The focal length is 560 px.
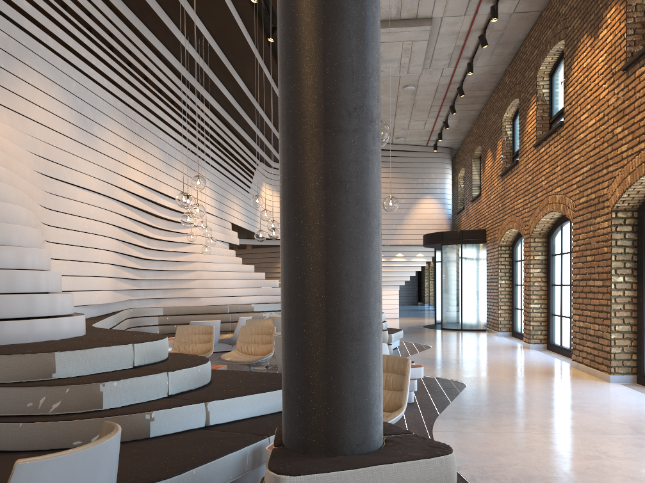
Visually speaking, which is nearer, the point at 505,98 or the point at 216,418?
the point at 216,418

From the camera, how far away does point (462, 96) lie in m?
15.2

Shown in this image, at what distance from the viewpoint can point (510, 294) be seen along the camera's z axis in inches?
544

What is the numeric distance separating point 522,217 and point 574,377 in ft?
15.6

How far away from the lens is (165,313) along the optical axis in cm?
1098

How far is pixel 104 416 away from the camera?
3.18m

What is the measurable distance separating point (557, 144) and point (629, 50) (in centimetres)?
259

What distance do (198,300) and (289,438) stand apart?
9.79m

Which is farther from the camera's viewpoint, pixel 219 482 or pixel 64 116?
pixel 64 116

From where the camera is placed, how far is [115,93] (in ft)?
26.4

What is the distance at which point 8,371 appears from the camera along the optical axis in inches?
128

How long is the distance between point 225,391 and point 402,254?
1754 cm

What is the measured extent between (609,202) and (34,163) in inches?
270

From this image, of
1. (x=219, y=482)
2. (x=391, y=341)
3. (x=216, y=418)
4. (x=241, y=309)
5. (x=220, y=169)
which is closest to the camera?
(x=219, y=482)

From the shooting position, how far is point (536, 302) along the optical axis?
1099 cm

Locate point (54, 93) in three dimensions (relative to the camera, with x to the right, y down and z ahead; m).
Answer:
(-2.99, -1.64, 6.48)

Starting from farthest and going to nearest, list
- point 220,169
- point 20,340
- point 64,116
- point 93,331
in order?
point 220,169 → point 64,116 → point 93,331 → point 20,340

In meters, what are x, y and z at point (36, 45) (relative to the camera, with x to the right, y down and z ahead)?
(-3.03, -2.07, 6.20)

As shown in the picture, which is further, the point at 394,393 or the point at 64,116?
the point at 64,116

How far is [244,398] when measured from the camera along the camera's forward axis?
12.4ft

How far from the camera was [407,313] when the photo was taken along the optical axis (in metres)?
25.5

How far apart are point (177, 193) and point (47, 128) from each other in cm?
405

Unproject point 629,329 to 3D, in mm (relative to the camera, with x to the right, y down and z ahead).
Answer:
(3925, 1123, 7196)
